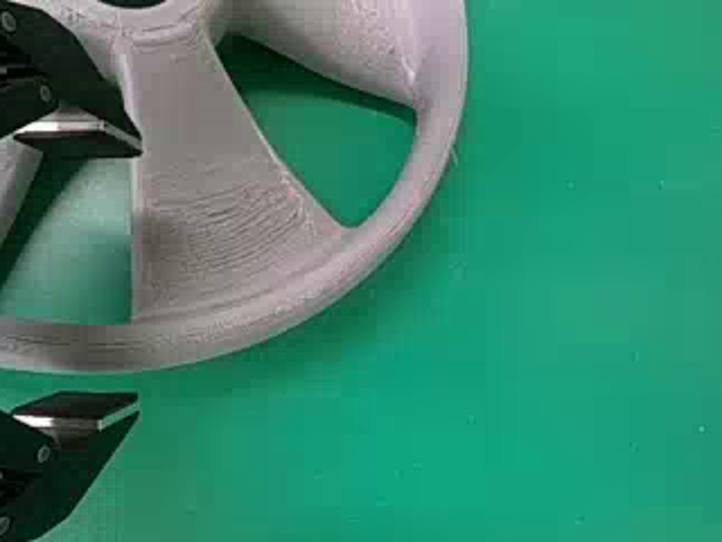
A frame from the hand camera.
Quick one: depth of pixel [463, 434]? 9.4 in
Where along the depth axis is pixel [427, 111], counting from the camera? 8.8 in
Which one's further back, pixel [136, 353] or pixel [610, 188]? pixel [610, 188]
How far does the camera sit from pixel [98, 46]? 7.4 in
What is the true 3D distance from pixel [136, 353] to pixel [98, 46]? 4.8 in
